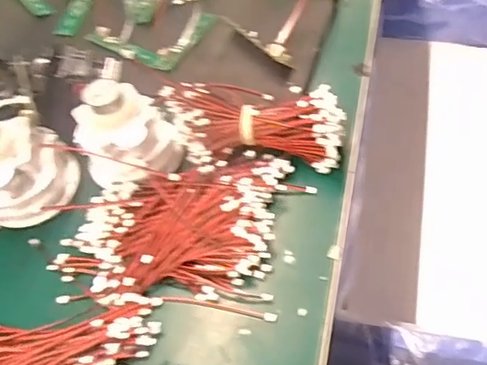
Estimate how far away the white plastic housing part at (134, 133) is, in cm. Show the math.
Edge pixels: (72, 136), (180, 136)
True size ≈ 7.7 cm
Size in pixels = 180 − 72 = 108 px
Focal length ≈ 520 px
Depth = focal length × true size / size in pixels = 520 × 7.7 / 108 = 37.1 cm
